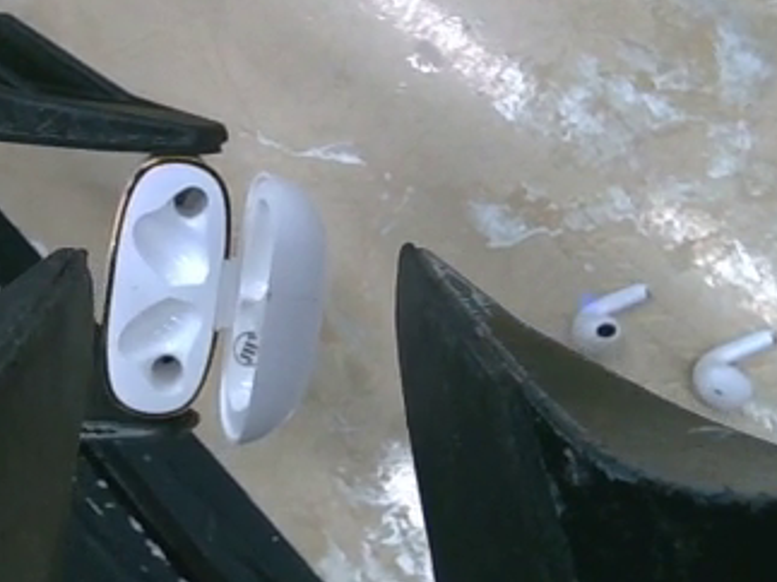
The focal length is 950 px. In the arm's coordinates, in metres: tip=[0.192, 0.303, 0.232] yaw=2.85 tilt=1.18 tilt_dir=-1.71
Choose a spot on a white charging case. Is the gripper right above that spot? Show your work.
White charging case: at (179, 289)
Spot straight below the gripper: (297, 290)
Gap right in the picture ~ -0.025 m
Gap up in the picture ~ 0.001 m
Picture right, in the arm's axes = (cos(yaw), sin(yaw)) = (cos(2.85), sin(2.85)) = (-0.958, 0.287)
Picture up, in the arm's axes = (-sin(yaw), cos(yaw)) = (-0.287, -0.958)
Move = gap right * picture right + gap up * picture up = -0.025 * (-0.958, 0.287) + 0.001 * (-0.287, -0.958) = (0.024, -0.008) m
Goal = tip + move = (0.192, 0.303) + (0.024, -0.008) = (0.216, 0.295) m
Length of the move = sqrt(0.024**2 + (-0.008)**2) = 0.025 m
Lined up (within 0.02 m)? 0.025 >= 0.02, so no
